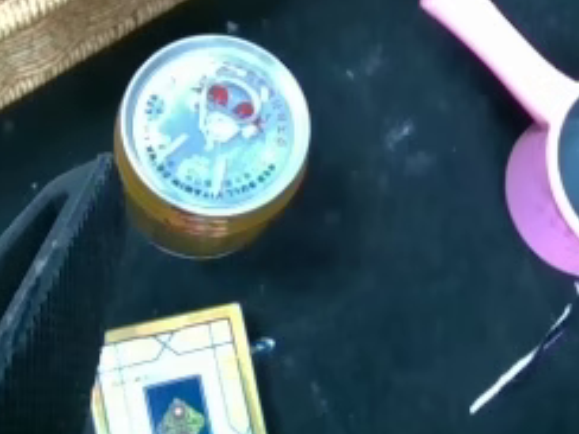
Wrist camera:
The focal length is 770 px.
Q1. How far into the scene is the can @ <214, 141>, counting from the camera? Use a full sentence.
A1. The distance between the lens and the can @ <214, 141> is 0.245 m.

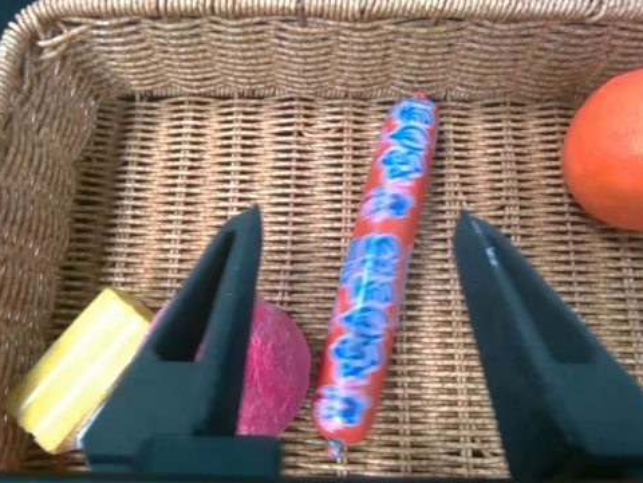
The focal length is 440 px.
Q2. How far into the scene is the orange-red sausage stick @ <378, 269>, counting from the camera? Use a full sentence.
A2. The distance between the lens and the orange-red sausage stick @ <378, 269> is 0.198 m.

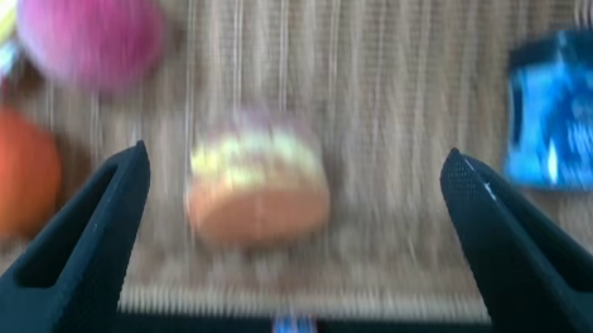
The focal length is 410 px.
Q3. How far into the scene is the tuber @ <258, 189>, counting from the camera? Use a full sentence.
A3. The distance between the lens and the tuber @ <258, 189> is 0.189 m.

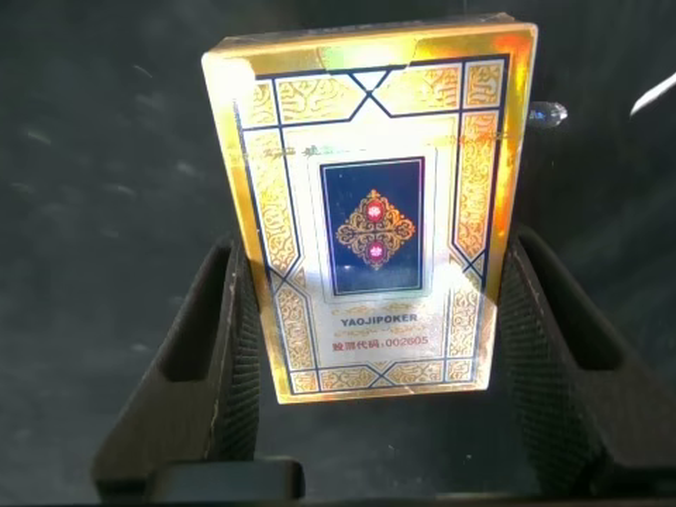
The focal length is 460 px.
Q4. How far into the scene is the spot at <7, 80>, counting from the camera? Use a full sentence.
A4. The distance between the lens and the spot at <7, 80> is 0.185 m.

